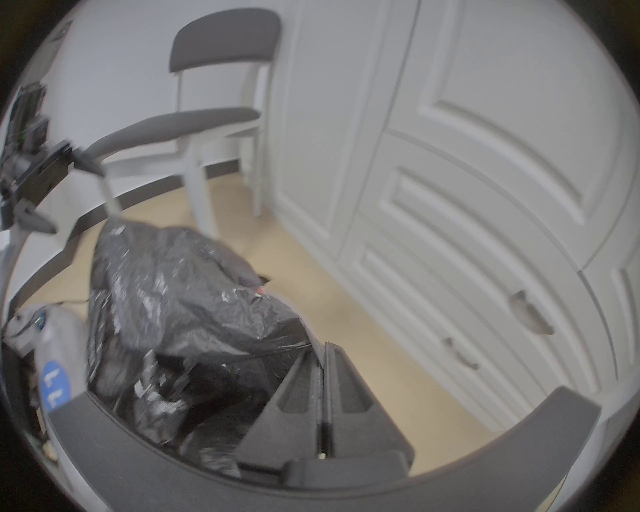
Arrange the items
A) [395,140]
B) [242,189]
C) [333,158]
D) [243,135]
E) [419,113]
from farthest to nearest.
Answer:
1. [242,189]
2. [243,135]
3. [333,158]
4. [395,140]
5. [419,113]

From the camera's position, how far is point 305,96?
1.120 ft

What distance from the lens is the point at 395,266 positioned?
0.358 metres

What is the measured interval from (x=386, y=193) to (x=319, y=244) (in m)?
0.294

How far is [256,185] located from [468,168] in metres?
0.668

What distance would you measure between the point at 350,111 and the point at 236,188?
2.707 feet

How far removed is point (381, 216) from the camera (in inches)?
13.33

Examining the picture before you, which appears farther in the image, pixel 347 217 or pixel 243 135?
pixel 243 135

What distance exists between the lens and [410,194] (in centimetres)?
27.2

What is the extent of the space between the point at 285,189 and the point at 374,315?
1.684 ft

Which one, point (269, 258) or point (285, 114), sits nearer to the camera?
point (285, 114)

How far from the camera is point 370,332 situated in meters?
0.467

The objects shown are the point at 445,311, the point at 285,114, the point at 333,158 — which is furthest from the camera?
the point at 285,114

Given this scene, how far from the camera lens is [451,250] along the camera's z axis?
0.251m

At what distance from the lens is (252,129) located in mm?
460

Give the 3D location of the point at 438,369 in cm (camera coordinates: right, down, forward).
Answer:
(31.9, 30.3, 35.5)

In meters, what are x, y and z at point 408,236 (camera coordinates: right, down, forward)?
(0.171, -0.039, 0.309)

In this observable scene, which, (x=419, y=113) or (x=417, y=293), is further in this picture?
(x=417, y=293)

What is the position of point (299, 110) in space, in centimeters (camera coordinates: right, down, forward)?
(-5.4, -39.2, 37.7)

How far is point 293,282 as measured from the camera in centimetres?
54.6

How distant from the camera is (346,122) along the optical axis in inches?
11.88

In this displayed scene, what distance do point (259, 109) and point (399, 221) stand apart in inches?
20.78

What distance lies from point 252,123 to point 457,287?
25.23 inches
